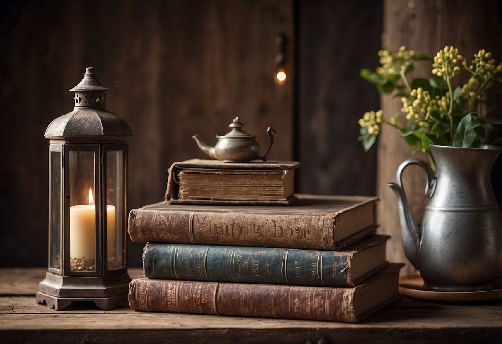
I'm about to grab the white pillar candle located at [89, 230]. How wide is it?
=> Approx. 2.0 inches.
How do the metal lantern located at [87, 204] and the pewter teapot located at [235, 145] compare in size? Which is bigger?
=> The metal lantern.
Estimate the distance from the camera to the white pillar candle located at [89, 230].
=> Approx. 38.1 inches.
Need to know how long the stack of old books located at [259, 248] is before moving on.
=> Approx. 11.5 inches.
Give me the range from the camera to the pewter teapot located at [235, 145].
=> Approx. 39.0 inches.
